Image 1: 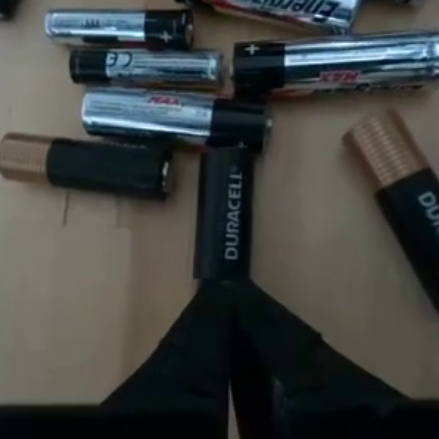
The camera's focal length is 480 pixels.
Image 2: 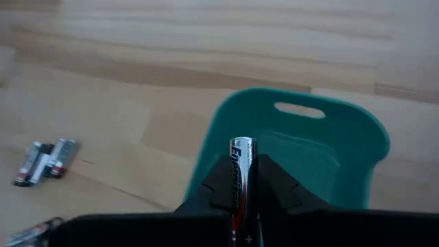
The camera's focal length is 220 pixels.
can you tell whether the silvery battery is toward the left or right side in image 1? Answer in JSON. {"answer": "left"}
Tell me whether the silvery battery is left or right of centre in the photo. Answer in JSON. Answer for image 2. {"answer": "left"}
